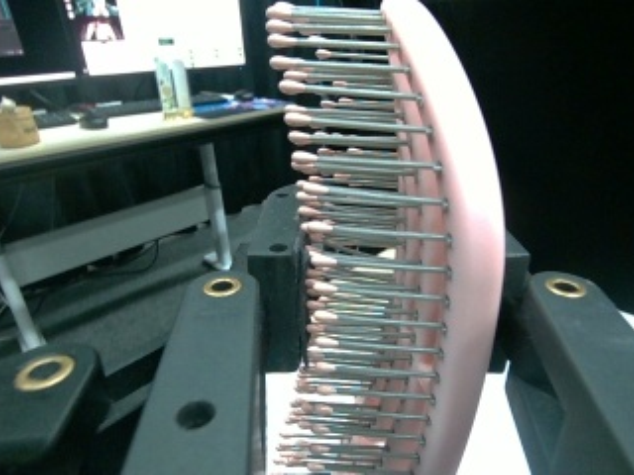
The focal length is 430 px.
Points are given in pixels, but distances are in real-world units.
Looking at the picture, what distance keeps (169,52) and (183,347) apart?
125.8 centimetres

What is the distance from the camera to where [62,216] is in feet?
5.623

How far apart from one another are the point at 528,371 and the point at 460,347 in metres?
0.015

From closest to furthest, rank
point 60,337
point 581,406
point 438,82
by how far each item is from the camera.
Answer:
point 581,406, point 438,82, point 60,337

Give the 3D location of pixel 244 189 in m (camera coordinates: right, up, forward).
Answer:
(-0.395, 0.268, 2.401)

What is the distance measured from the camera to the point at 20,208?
1.602 metres

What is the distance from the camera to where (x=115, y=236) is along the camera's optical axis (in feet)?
5.236

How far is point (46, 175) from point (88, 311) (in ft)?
3.210

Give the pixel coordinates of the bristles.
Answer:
(355, 258)

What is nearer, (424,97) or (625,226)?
(424,97)

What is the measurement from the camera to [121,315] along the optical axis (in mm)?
1659

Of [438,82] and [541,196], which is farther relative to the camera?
[541,196]

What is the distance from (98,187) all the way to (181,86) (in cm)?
81.6

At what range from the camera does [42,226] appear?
1666mm

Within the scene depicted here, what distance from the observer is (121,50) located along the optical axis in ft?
4.580

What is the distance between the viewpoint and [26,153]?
0.923 meters

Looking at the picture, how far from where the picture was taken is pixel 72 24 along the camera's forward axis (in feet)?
4.239

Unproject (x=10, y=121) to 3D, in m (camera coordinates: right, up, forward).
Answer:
(-0.668, 0.254, 0.970)
